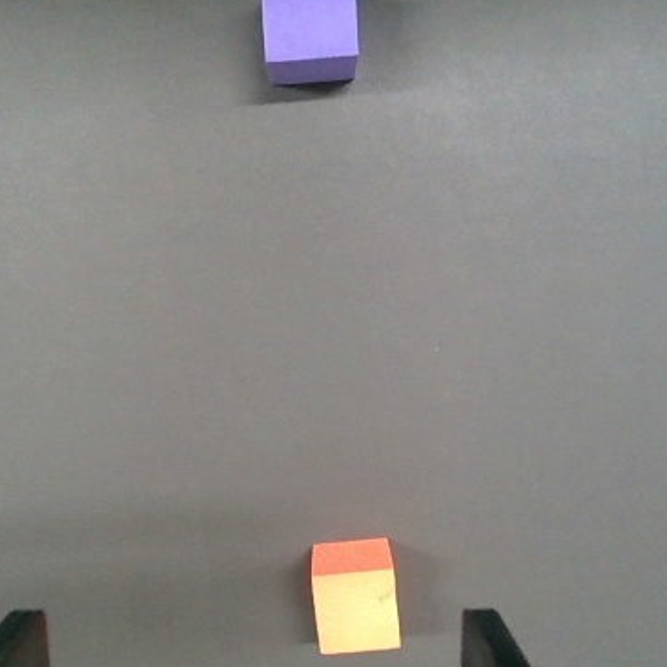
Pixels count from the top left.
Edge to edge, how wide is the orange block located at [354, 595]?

The orange block located at [354, 595] has a width of 63 mm.

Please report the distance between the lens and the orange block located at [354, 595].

The orange block located at [354, 595] appears at a camera distance of 520 mm.

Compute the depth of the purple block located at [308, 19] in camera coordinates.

The purple block located at [308, 19] is at a depth of 456 mm.

